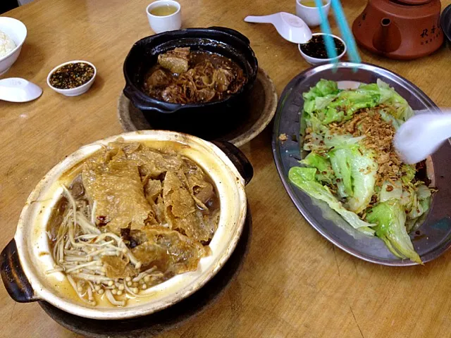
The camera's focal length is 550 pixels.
the chili condiment dish at (76, 89), width
Give it in cm.
7.1

the stir-fried lettuce at (361, 163), width
Give it in cm.
16.2

the plastic spoon at (285, 26), width
Give it in cm.
3.9

the black cast iron pot at (191, 113), width
Give it in cm.
16.7

What would the round wooden plate at (243, 129) measure tip to tip (cm)?
20.5

Which has the lower depth value, the plastic spoon at (285, 26) or the round wooden plate at (243, 129)?
round wooden plate

Q: distance between the black cast iron pot at (191, 113) and the plastic spoon at (285, 26) (cm)?
30.1

